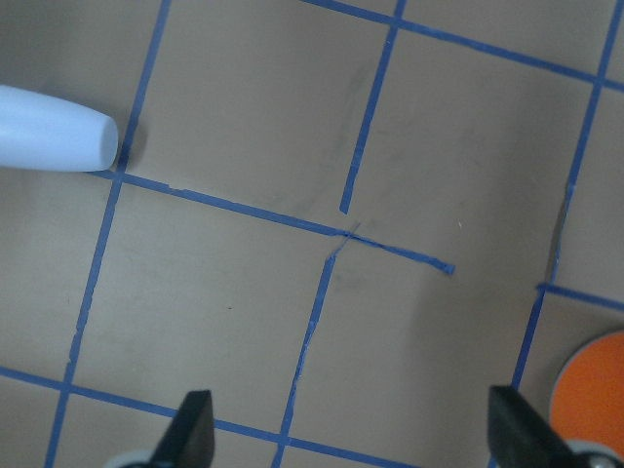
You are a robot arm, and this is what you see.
1. Could you estimate how far the spot at pixel x=128, y=373 is from the camera in mm?
498 millimetres
2. Find the distance between the spot at pixel x=257, y=145 and the camera. Answer in mm.
489 millimetres
3. In terms of distance from the camera, does the spot at pixel x=493, y=423 exceed the spot at pixel x=114, y=385?
No
